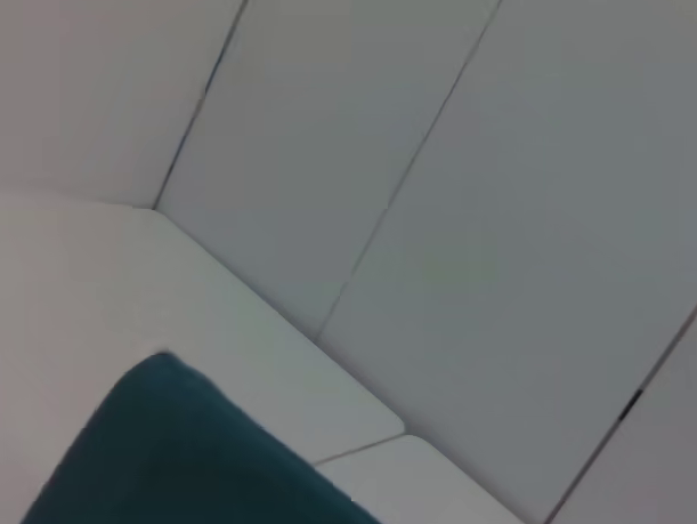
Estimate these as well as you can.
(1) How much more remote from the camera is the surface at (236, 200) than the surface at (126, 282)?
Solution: 214mm
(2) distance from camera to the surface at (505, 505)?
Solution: 847mm
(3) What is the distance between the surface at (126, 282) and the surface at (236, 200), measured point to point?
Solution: 270mm
